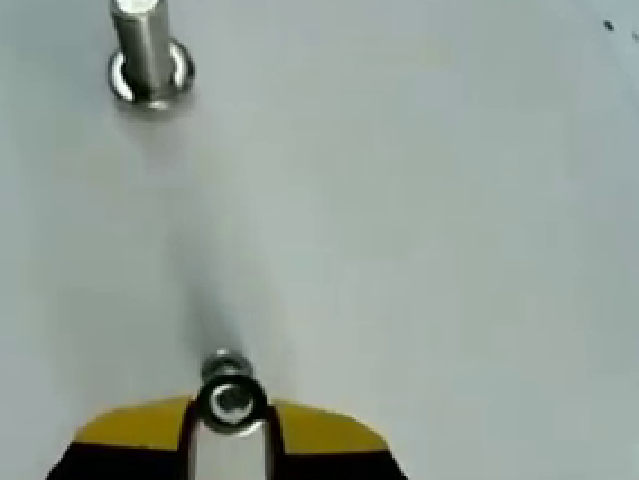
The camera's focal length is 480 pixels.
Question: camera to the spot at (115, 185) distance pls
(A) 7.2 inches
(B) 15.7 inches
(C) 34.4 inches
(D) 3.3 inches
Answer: (A)

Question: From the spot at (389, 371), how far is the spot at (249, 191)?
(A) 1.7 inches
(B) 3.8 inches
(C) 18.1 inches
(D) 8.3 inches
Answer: (B)

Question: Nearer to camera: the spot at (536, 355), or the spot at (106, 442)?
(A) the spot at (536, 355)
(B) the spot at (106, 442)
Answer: (B)

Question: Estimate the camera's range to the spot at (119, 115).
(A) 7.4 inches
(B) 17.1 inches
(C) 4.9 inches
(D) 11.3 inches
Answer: (A)

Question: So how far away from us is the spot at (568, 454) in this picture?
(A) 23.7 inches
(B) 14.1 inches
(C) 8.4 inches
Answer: (C)

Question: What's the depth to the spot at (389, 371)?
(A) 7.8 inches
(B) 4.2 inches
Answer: (A)

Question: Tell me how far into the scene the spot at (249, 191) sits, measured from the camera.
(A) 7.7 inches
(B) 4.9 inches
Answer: (A)

